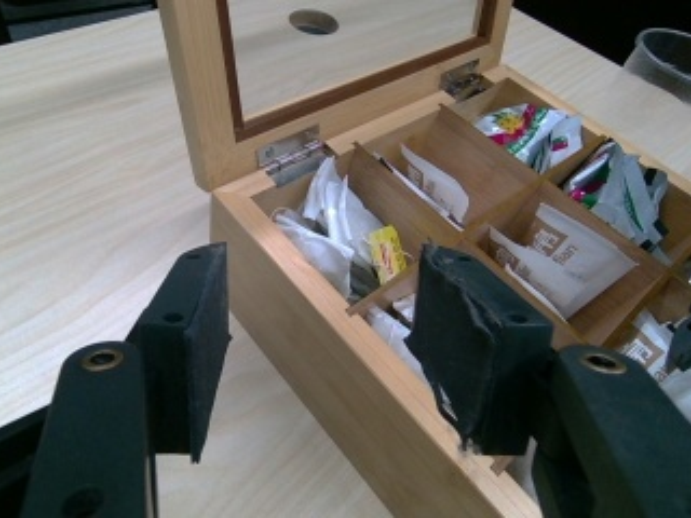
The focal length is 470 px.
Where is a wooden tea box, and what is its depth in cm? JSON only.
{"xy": [346, 91], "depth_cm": 23.6}
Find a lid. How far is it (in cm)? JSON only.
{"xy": [286, 70], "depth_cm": 21.4}
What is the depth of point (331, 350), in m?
0.181
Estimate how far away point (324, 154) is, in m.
0.234
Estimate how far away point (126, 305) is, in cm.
24.9
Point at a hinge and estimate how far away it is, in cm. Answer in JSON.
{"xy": [290, 158], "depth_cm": 22.4}
